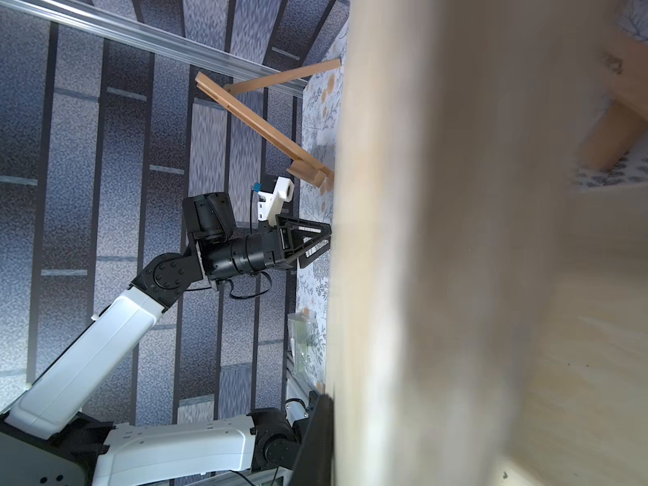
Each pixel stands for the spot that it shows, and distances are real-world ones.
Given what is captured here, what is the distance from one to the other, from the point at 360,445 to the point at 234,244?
40.2cm

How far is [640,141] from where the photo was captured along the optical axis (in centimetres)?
13.9

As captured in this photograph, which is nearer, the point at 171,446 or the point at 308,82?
the point at 171,446

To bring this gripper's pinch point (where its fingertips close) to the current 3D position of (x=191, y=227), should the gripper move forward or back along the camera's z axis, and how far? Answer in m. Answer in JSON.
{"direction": "forward", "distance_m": 0.338}

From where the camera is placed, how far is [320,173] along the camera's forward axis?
56.6 cm

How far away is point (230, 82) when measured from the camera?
2.468 feet

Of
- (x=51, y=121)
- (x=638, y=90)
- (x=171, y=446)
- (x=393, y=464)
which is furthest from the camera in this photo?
(x=51, y=121)

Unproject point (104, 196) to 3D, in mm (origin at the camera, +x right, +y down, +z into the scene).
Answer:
(-481, -96, 644)

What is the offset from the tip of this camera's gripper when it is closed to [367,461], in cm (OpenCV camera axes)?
(0.2, -0.2, -3.0)

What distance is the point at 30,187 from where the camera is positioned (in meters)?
0.596

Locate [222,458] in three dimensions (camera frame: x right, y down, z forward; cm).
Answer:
(-15.3, 30.7, 42.7)

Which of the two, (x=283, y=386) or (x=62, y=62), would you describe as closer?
(x=62, y=62)

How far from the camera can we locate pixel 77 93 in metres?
0.626

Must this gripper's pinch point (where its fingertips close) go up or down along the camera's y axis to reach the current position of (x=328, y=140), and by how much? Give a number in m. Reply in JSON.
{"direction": "up", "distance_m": 0.249}

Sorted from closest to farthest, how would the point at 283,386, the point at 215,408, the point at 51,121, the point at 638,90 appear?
the point at 638,90
the point at 51,121
the point at 215,408
the point at 283,386

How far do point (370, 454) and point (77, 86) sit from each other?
2.788ft

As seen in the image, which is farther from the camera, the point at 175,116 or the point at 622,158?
the point at 175,116

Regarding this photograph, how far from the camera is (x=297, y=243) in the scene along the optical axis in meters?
0.441

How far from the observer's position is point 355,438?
0.233ft

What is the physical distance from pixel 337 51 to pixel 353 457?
24.30 inches

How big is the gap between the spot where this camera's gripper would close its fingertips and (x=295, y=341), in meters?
0.630

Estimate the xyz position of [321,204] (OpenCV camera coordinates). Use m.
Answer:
(-0.003, -0.078, 0.591)

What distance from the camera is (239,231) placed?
18.32 inches

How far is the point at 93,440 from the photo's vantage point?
0.380m

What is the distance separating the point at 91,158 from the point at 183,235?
9.05 inches

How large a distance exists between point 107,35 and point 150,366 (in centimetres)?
70.4

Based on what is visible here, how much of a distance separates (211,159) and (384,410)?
770 millimetres
